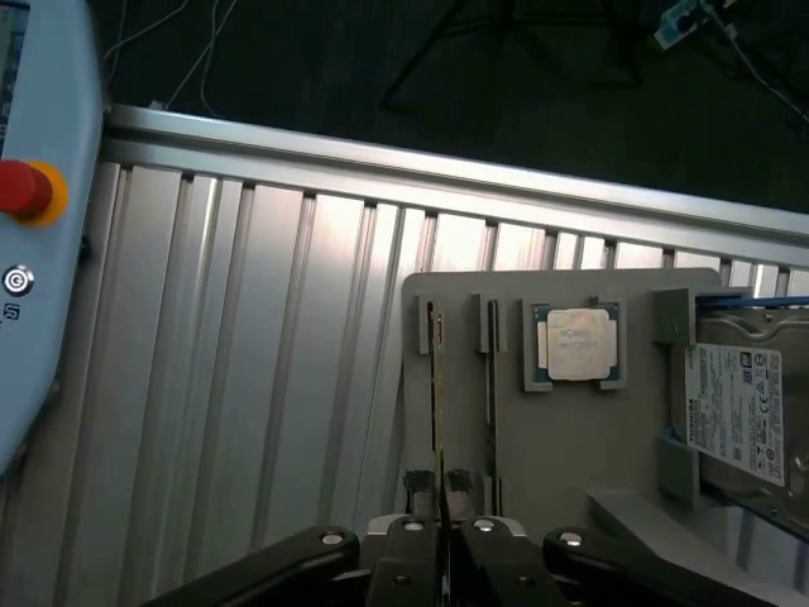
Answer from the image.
In the picture, if the hard drive slid a little to the right, would the sideways gap between the hard drive and the square silver processor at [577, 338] widen? Format: JSON
Answer: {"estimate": "yes"}
If the hard drive should be pushed toward the square silver processor, do the fingers go on its left or right side in the camera image? Format: JSON
Answer: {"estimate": "right"}
